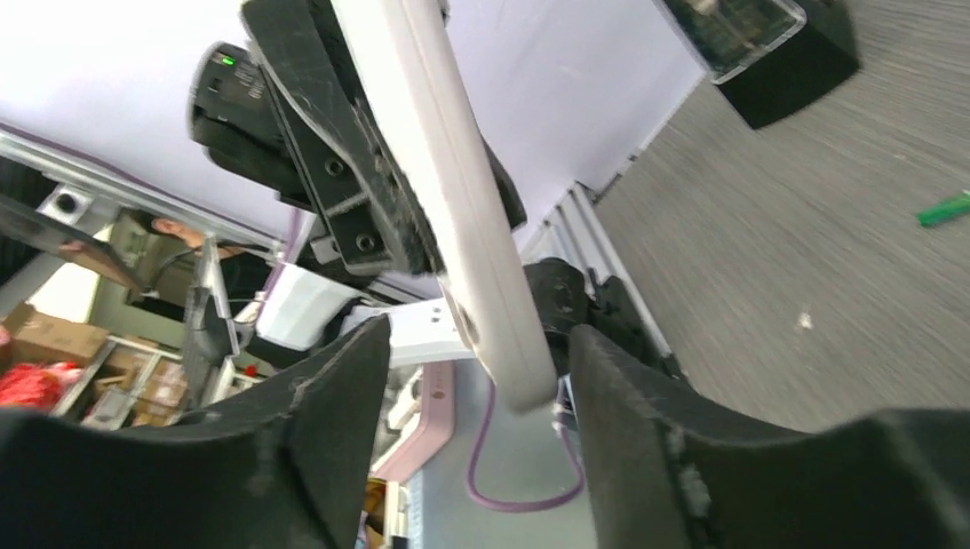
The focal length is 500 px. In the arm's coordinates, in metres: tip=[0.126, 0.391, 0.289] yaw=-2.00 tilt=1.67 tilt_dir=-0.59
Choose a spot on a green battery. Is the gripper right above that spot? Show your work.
Green battery: pixel (944, 212)
Where the gripper would land: (933, 542)
Offset right in the picture ~ 0.113 m
Offset up in the picture ~ 0.145 m
Picture right, in the arm's axes = (cos(yaw), sin(yaw)) = (cos(-2.00), sin(-2.00)) = (-0.416, -0.909)
Picture up, in the arm's axes = (-sin(yaw), cos(yaw)) = (0.909, -0.416)
Move = offset right * picture right + offset up * picture up = 0.113 * (-0.416, -0.909) + 0.145 * (0.909, -0.416) = (0.085, -0.163) m
New position = tip + move = (0.126, 0.391) + (0.085, -0.163) = (0.211, 0.228) m
Length of the move = sqrt(0.085**2 + (-0.163)**2) = 0.184 m
Lined up (within 0.02 m)? 0.184 >= 0.02, so no
